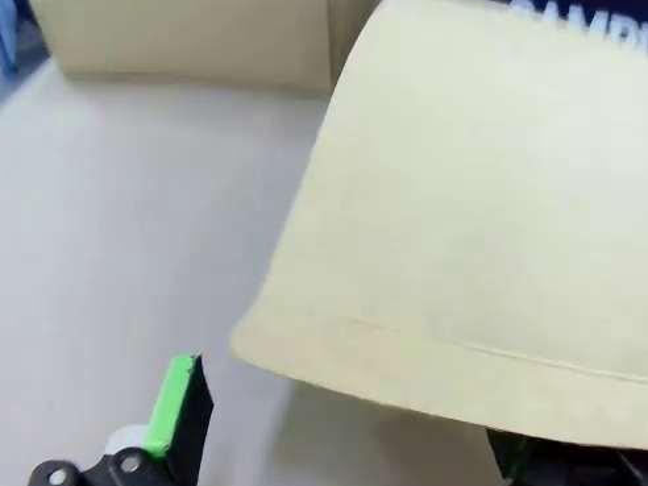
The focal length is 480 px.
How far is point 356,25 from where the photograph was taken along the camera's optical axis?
0.318 metres

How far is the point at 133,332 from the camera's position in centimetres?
21.5

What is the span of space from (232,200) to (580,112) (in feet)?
0.587

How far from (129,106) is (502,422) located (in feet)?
1.018

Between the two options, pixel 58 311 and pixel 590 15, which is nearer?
pixel 58 311

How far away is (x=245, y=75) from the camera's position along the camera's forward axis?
0.301m

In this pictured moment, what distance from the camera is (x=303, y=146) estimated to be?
0.277 m

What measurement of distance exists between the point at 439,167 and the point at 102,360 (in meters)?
0.174

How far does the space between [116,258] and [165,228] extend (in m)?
0.032

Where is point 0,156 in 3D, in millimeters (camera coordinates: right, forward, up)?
(-244, 298, 65)

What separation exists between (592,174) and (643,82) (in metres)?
0.071

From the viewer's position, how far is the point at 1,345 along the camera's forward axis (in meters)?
0.211

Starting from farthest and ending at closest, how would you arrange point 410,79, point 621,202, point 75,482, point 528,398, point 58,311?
1. point 58,311
2. point 410,79
3. point 621,202
4. point 528,398
5. point 75,482

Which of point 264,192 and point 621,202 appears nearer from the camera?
point 621,202

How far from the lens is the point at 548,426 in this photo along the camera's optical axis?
0.099m

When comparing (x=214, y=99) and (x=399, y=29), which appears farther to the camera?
(x=214, y=99)

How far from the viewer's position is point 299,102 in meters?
0.300

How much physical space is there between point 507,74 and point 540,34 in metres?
0.041

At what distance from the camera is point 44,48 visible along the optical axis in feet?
6.404

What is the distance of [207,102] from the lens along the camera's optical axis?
0.307 meters

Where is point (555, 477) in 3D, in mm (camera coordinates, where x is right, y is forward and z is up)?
(48, 83, -49)

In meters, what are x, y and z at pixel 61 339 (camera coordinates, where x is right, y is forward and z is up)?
(-0.133, 0.214, -0.049)

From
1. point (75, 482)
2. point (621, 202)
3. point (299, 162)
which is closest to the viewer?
point (75, 482)
